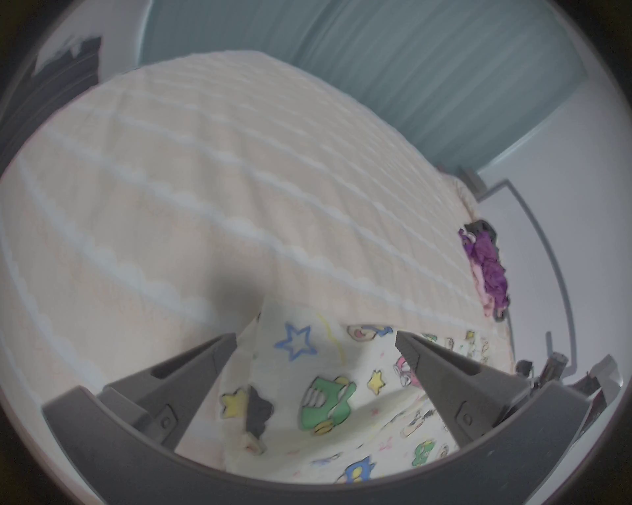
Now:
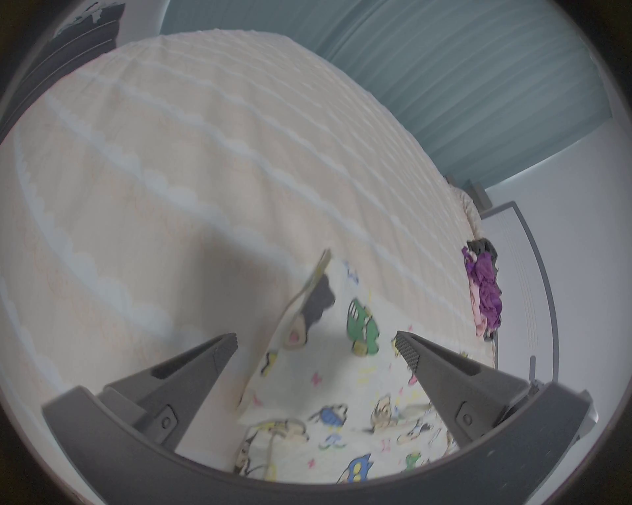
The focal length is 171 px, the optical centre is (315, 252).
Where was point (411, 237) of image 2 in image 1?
[398, 220]
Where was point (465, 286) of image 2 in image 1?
[466, 267]
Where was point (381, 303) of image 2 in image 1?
[370, 279]
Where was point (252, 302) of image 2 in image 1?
[246, 276]
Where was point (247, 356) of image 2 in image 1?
[243, 322]
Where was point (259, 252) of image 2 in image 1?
[250, 237]
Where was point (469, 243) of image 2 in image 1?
[466, 226]
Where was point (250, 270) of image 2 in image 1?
[242, 250]
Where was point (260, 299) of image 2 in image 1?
[252, 273]
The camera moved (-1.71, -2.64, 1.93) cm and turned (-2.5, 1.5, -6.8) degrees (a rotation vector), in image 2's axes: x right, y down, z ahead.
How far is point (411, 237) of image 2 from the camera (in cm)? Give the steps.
In image 1: (398, 220)
Lens distortion: too large to triangulate
Depth by eye ≈ 27.1 cm
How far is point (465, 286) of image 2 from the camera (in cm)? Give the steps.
In image 1: (466, 267)
Lens distortion: too large to triangulate
Depth by eye ≈ 42.7 cm
